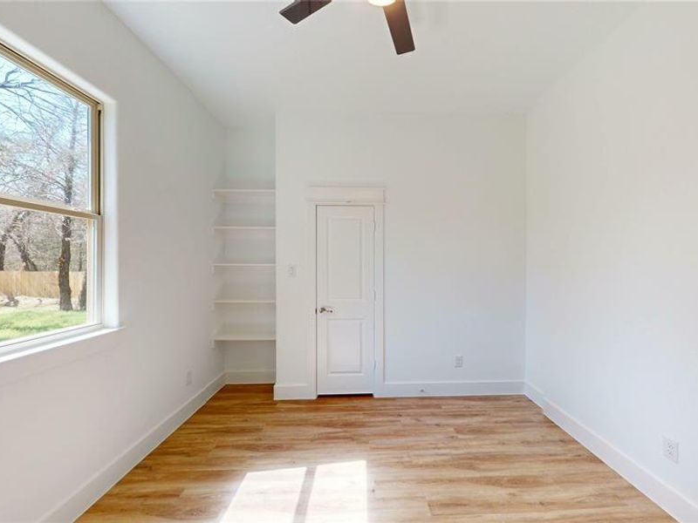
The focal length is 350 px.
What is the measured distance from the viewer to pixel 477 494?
1.96 meters

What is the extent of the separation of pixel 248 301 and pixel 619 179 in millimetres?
3286

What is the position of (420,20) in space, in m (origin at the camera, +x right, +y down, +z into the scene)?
(0.45, -1.47, 2.08)

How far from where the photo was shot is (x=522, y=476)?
2.11 meters

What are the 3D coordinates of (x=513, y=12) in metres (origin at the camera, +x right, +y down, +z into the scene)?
(0.98, -1.47, 1.97)

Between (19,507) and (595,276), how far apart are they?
3.46 metres

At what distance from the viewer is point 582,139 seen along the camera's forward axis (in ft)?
8.16

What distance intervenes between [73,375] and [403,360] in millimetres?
2570

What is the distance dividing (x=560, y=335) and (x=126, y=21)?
3863mm

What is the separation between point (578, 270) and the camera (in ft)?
8.43

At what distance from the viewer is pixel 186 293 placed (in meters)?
3.13

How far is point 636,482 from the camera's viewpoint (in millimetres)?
1951

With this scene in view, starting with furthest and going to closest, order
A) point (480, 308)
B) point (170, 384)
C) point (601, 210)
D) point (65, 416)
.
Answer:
point (480, 308), point (170, 384), point (601, 210), point (65, 416)

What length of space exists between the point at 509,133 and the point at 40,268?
381 centimetres

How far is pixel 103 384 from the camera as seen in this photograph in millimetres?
2144

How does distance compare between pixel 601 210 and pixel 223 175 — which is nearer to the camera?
pixel 601 210

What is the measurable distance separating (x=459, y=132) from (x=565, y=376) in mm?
2469

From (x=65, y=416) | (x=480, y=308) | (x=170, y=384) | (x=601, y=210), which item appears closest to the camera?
(x=65, y=416)

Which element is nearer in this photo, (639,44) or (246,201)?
(639,44)

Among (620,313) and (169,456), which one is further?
(169,456)

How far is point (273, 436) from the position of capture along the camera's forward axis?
276 centimetres

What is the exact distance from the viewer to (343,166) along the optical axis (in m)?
3.50

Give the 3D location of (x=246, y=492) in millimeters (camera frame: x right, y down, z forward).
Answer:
(-592, 1370, 2099)
